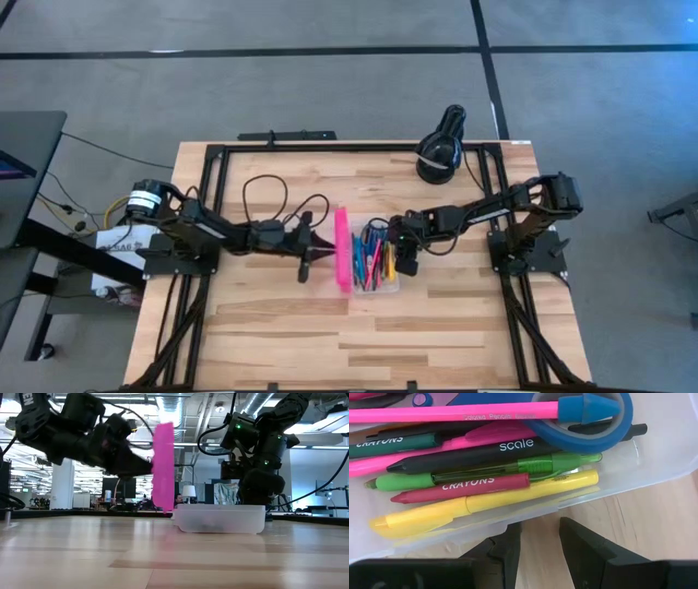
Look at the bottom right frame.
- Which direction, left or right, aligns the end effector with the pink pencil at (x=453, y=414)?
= left
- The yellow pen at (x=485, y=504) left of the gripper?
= Yes
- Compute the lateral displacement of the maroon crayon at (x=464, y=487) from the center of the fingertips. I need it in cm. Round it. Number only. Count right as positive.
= -4
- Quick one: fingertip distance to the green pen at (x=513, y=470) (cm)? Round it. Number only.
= 4
